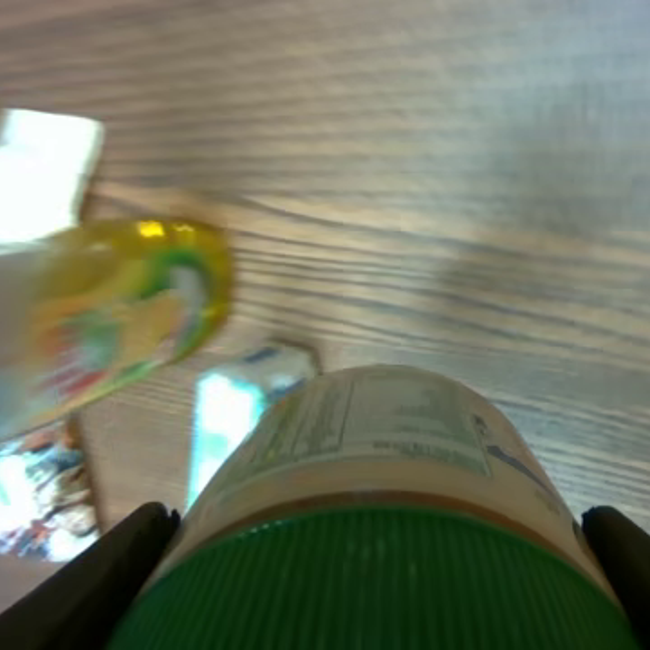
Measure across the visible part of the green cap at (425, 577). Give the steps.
True size ≈ 5.0 cm
Edges: (163, 577), (587, 577)
Apparent size = 587 - 163 = 424 px
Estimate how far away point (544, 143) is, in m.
0.214
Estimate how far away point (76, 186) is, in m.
0.253
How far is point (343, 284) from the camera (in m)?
0.246
